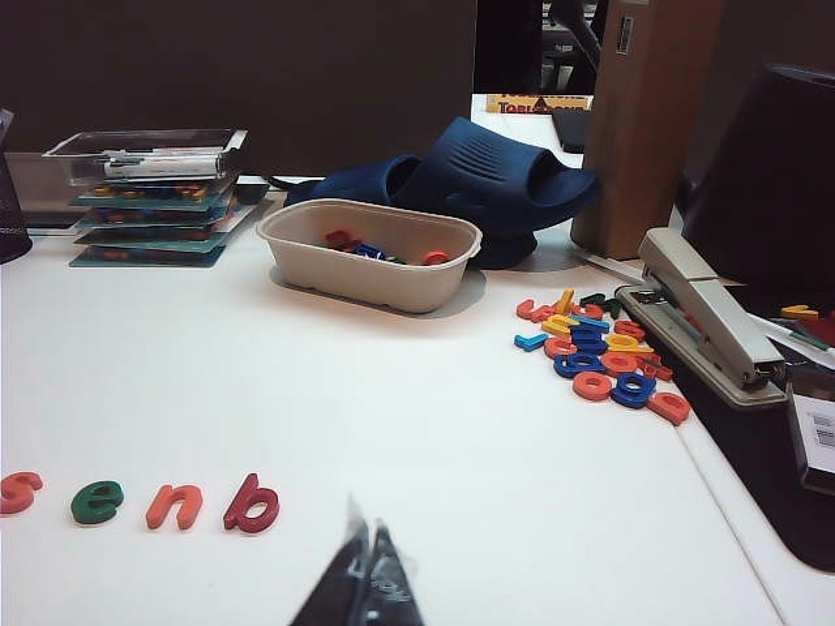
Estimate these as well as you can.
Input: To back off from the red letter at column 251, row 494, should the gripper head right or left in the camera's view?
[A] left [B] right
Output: B
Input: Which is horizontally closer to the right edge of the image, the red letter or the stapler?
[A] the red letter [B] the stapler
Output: B
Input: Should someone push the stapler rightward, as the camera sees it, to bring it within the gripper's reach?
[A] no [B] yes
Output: A
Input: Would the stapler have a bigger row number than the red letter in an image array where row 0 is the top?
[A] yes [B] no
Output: B
